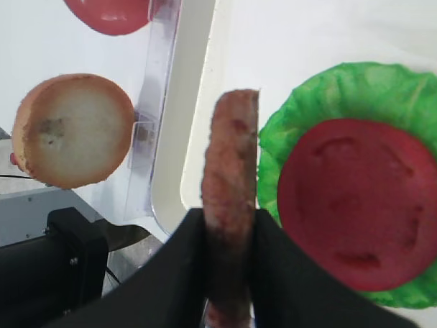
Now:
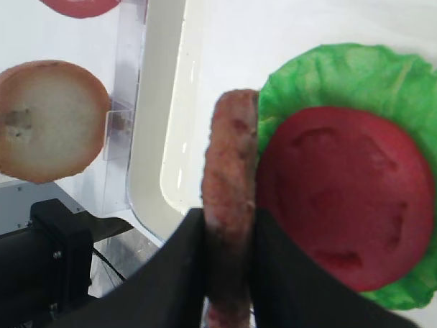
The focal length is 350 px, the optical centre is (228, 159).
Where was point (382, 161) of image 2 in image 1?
[399, 168]
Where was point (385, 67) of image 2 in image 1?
[402, 84]
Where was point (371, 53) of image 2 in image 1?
[389, 71]
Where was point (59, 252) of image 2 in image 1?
[75, 259]
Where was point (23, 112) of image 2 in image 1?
[56, 121]
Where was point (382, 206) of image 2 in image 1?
[399, 210]
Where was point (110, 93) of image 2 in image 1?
[134, 105]
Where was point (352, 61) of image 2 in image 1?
[371, 78]
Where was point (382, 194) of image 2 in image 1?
[399, 199]
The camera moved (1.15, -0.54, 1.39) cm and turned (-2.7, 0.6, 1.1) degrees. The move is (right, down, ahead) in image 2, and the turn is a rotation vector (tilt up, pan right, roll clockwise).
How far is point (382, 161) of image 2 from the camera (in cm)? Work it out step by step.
Same point in image 1: (399, 168)
Lens distortion: small
With the camera's turn undone = (399, 168) rotated by (2.7, -0.6, -1.1) degrees = (394, 148)
Parallax in y = 148 − 161 = -13 px
Pixels from centre = 148 − 159 = -11 px
Depth = (focal length × move down − pixels from centre × move ahead) ÷ parallax = (350 × (-0.54) − (-11) × 1.39) ÷ (-13) = (-189 − (-15.29)) ÷ (-13) = -173.71 ÷ (-13) = 13.4 cm
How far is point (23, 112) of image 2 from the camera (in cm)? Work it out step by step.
Same point in image 1: (56, 121)
Lens distortion: small
With the camera's turn undone = (56, 121) rotated by (2.7, -0.6, -1.1) degrees = (49, 107)
Parallax in x = 49 − 23 = 26 px
Pixels from centre = 49 − 228 = -179 px
Depth = (focal length × move right − pixels from centre × move ahead) ÷ parallax = (350 × 1.15 − (-179) × 1.39) ÷ 26 = (402.5 − (-248.81)) ÷ 26 = 651.31 ÷ 26 = 25.1 cm
